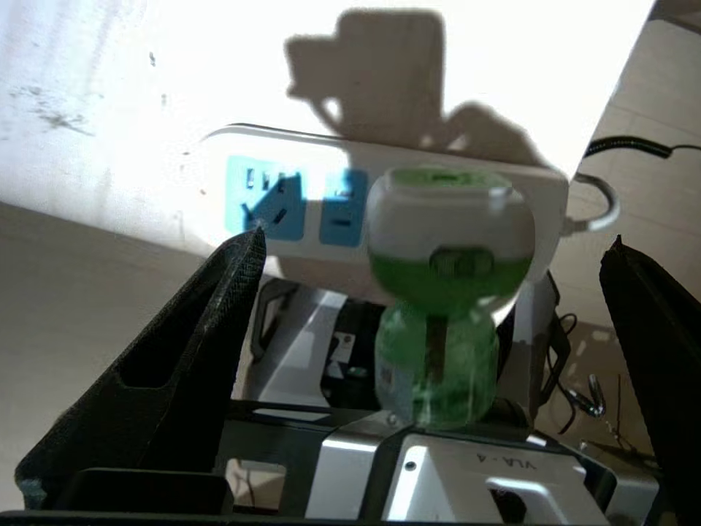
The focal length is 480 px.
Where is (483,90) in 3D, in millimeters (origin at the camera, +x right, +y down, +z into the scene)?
(66, -85, 231)

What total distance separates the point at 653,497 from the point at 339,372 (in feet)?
1.707

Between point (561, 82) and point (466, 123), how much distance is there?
0.169ft

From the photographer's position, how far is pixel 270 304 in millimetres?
899

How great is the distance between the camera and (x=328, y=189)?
9.54 inches

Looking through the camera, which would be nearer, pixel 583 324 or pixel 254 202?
pixel 254 202

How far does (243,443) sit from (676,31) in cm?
104.9

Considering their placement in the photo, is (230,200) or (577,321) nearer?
(230,200)

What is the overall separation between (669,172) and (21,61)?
3.654 feet

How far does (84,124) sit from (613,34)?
10.19 inches

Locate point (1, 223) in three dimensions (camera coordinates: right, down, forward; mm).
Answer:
(-714, -81, 1045)

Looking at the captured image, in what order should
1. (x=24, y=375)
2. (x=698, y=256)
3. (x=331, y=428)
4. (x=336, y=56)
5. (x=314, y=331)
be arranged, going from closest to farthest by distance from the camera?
(x=336, y=56)
(x=331, y=428)
(x=314, y=331)
(x=698, y=256)
(x=24, y=375)

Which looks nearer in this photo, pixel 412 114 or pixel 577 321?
pixel 412 114

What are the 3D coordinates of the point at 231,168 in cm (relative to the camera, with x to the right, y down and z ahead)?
(-5.8, -4.7, 24.2)

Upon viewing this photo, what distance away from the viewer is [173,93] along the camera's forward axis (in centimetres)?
23.3

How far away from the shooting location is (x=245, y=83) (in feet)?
0.759

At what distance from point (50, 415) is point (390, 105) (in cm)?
130.2

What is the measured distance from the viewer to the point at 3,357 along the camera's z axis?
1.151 m

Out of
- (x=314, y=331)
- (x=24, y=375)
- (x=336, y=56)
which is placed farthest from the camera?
(x=24, y=375)

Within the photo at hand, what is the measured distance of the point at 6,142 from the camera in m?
0.241

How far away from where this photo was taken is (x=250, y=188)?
0.245m

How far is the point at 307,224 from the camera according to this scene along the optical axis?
0.815ft

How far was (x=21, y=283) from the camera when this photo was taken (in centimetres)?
109.0
